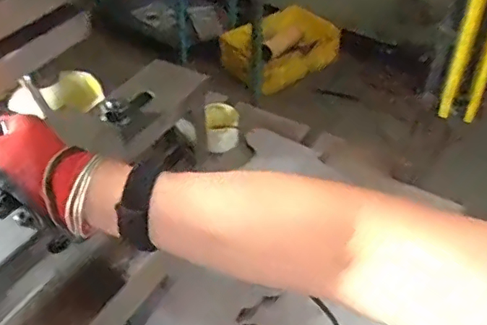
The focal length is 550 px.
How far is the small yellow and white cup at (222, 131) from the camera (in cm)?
86.8
